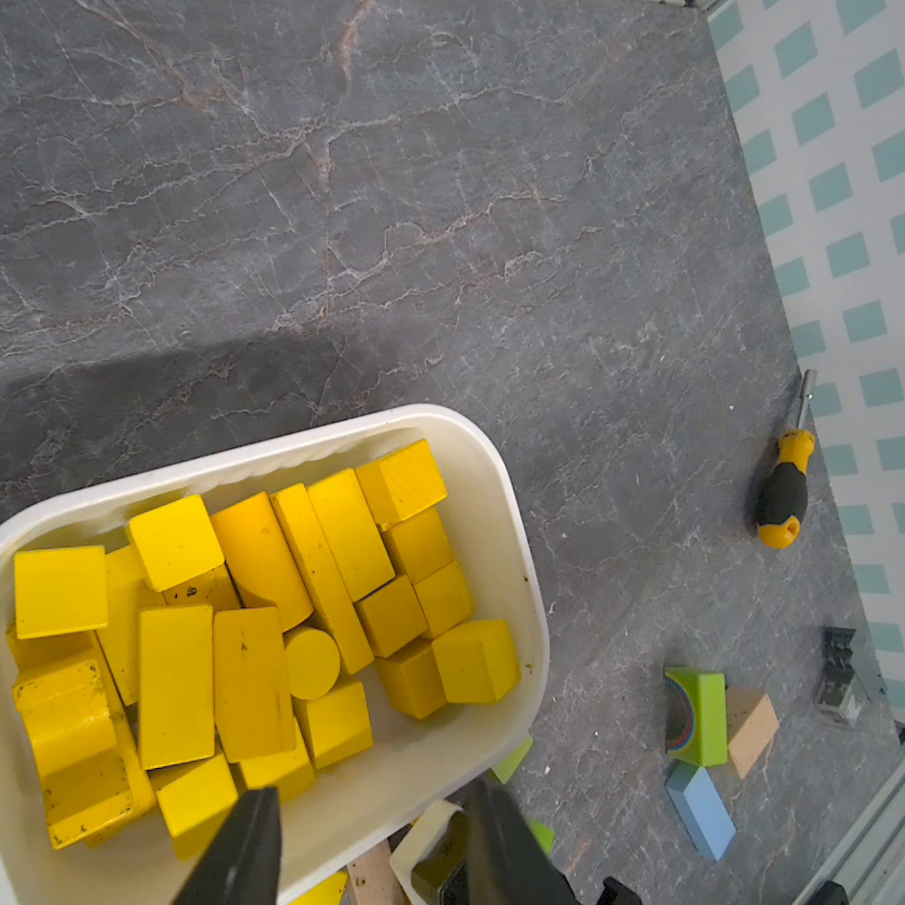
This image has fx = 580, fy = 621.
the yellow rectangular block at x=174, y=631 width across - 3 cm
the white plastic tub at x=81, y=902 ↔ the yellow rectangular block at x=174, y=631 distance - 10 cm
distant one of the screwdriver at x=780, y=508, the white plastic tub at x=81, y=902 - the screwdriver
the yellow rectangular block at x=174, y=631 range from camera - 25 cm
